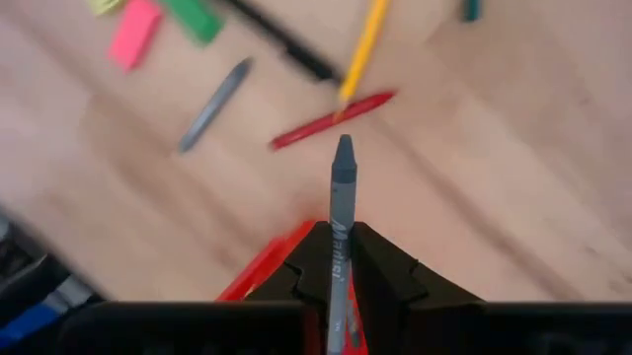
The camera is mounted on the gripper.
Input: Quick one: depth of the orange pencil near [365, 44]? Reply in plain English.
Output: I'd estimate 17.7 cm.
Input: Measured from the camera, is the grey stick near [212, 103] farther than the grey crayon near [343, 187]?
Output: Yep
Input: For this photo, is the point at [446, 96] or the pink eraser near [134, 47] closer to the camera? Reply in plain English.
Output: The point at [446, 96] sits closer.
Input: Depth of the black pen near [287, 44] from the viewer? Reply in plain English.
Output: Depth: 19.1 cm.
